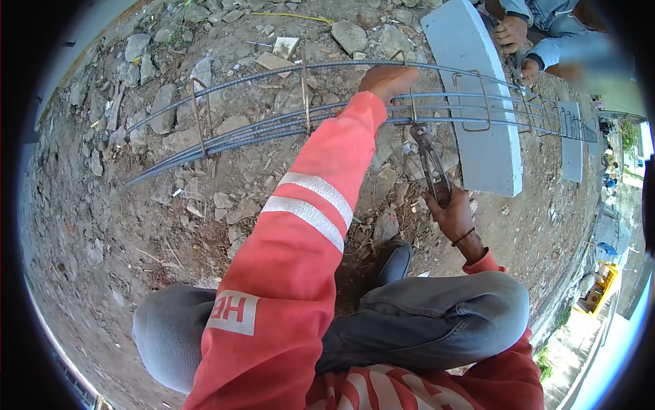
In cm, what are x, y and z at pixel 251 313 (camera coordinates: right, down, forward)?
(-6.0, 7.3, 12.3)

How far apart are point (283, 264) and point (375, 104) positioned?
8.83 inches

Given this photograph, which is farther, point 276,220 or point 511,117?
point 511,117

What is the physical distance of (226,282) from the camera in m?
0.17

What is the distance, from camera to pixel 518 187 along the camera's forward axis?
43.0 centimetres

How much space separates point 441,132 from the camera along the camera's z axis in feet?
1.85

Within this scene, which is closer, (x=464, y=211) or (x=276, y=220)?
(x=276, y=220)

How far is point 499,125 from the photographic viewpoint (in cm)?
40.1

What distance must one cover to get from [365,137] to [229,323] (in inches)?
9.21

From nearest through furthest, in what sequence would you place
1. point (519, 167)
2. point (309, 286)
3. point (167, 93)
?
point (309, 286) → point (167, 93) → point (519, 167)

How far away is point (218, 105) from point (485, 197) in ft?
3.07

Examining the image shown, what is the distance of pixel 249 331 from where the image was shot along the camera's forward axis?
0.11 m

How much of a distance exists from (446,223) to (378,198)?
228 millimetres

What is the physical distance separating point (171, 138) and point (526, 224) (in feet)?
5.25

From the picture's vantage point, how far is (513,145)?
0.40 metres

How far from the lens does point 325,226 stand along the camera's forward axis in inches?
8.19

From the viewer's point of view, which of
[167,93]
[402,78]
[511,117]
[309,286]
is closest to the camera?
[309,286]

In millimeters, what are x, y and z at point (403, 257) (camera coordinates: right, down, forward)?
(174, 135, 541)

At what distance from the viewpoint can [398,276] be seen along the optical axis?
56.5 centimetres

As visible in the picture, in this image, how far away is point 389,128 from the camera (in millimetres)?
522

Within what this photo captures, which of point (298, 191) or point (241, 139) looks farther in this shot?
point (241, 139)

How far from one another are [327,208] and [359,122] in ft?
0.36

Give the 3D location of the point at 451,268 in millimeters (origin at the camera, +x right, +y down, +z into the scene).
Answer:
(422, 229, 686)
